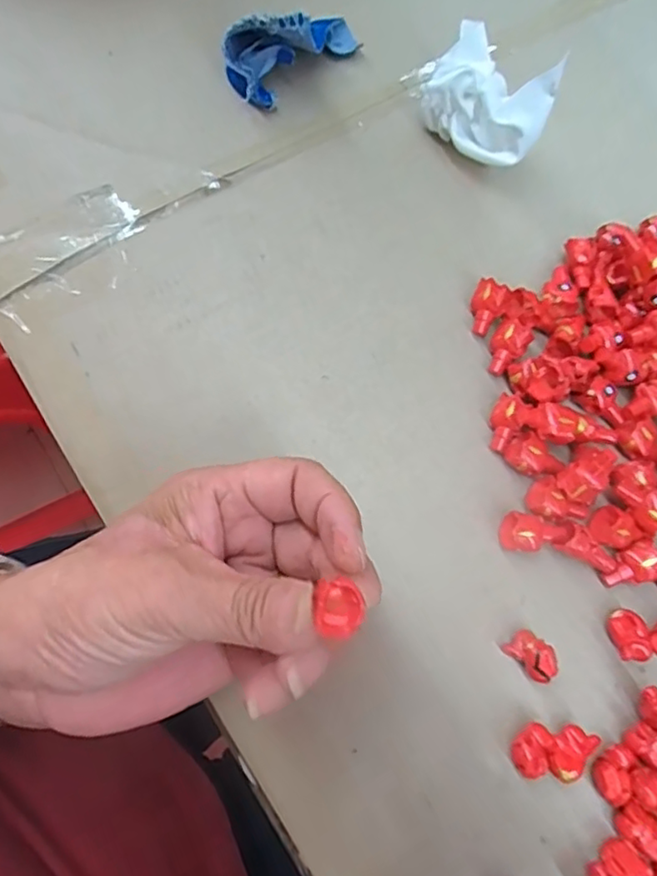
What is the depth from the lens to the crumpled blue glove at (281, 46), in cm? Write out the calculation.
Edges: (234, 91), (342, 17)
Real size across the view ≈ 6.6 cm
Apparent size = sqrt((342 - 234)^2 + (91 - 17)^2) = 131 px
Focal length ≈ 620 px
Distance = focal length * real size / apparent size = 620 * 6.6 / 131 = 31.2 cm
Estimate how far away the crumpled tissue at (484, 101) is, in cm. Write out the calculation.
Edges: (483, 23), (437, 135)
Real size across the view ≈ 5.9 cm
Apparent size = sqrt((483 - 437)^2 + (135 - 23)^2) = 121 px
Distance = focal length * real size / apparent size = 620 * 5.9 / 121 = 30.2 cm
